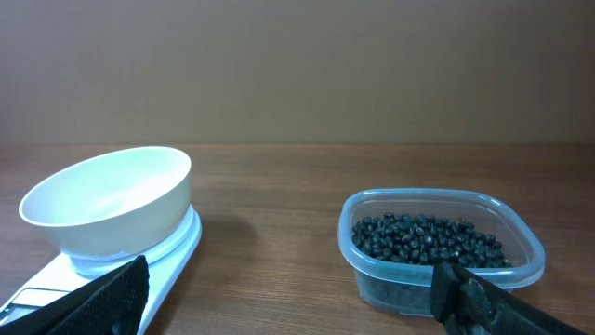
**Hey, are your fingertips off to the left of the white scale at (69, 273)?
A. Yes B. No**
B

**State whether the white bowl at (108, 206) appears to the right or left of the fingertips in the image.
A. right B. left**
B

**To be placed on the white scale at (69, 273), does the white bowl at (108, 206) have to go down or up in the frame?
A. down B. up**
A

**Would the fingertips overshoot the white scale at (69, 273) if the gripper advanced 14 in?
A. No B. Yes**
B

